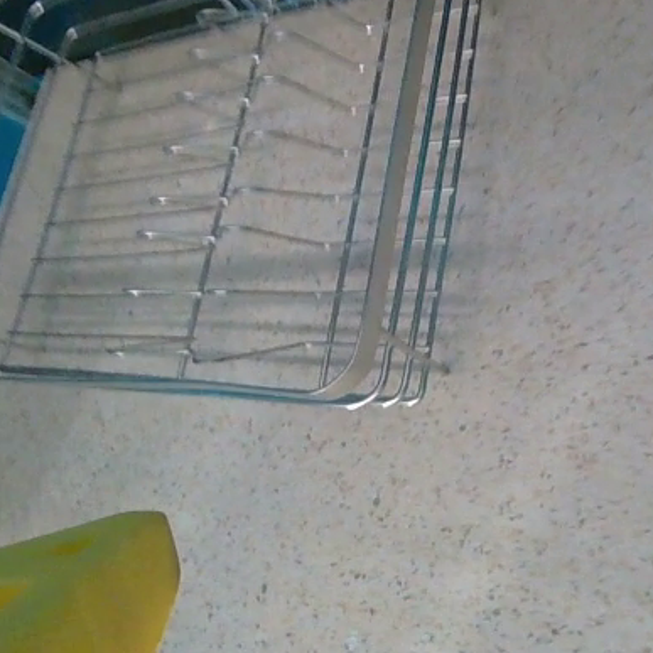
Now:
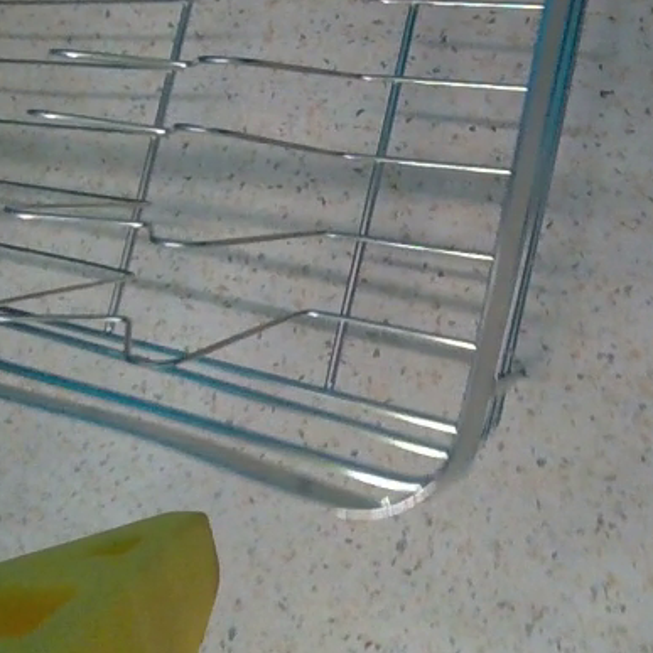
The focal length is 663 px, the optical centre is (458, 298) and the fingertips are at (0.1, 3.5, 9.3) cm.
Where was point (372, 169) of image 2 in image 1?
[343, 251]
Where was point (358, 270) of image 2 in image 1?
[337, 315]
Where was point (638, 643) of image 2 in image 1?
[531, 538]
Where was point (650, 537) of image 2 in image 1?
[533, 464]
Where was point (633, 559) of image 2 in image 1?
[524, 481]
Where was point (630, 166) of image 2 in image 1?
[504, 231]
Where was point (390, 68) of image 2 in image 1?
[353, 189]
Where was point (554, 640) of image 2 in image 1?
[478, 547]
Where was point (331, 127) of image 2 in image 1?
[321, 233]
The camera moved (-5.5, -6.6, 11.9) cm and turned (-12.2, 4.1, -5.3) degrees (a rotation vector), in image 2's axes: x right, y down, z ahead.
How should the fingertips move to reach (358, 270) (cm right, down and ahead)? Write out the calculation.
Same point in image 1: (337, 315)
Lens distortion: small
With the camera's turn undone = (337, 315) rotated by (12.2, -4.1, 5.3) degrees = (290, 158)
Shift in y = 158 − 270 = -112 px
Pixels from centre = 158 − 298 = -140 px
Depth = (focal length × move down − pixels from centre × move ahead) ÷ shift = (663 × (-6.6) − (-140) × 11.9) ÷ (-112) = (-4375.8 − (-1666)) ÷ (-112) = -2709.8 ÷ (-112) = 24.2 cm
Right of the camera = (x − centre x) × depth ÷ focal length = (358 − 458) × 24.2 ÷ 663 = -3.7 cm
Down from the camera = (y − centre y) × depth ÷ focal length = (270 − 298) × 24.2 ÷ 663 = -1.0 cm
Offset = (right, down, depth) − fingertips = (-3.7, -1.0, 24.2) − (0.1, 3.5, 9.3) = (-3.8, -4.5, 14.9) cm
Between the fingers? no
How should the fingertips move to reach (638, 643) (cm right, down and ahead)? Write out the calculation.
Same point in image 1: (531, 538)
Lens distortion: small
With the camera's turn undone = (531, 538) rotated by (12.2, -4.1, 5.3) degrees = (466, 390)
Shift in y = 390 − 643 = -253 px
Pixels from centre = 390 − 298 = 92 px
Depth = (focal length × move down − pixels from centre × move ahead) ÷ shift = (663 × (-6.6) − 92 × 11.9) ÷ (-253) = (-4375.8 − 1094.8) ÷ (-253) = -5470.6 ÷ (-253) = 21.6 cm
Right of the camera ≈ 5.9 cm
Down from the camera ≈ 11.4 cm
Offset = (right, down, depth) − fingertips = (5.9, 11.4, 21.6) − (0.1, 3.5, 9.3) = (5.8, 7.9, 12.3) cm
Between the fingers? no
